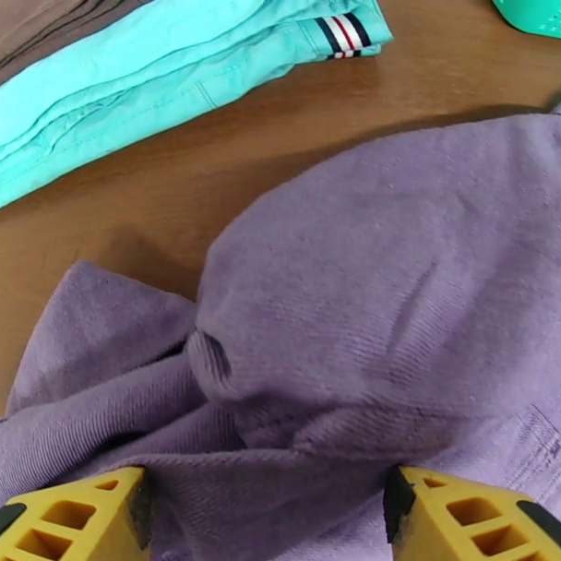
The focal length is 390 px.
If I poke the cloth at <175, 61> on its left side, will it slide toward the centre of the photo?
yes
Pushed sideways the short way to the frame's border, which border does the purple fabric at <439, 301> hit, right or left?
right
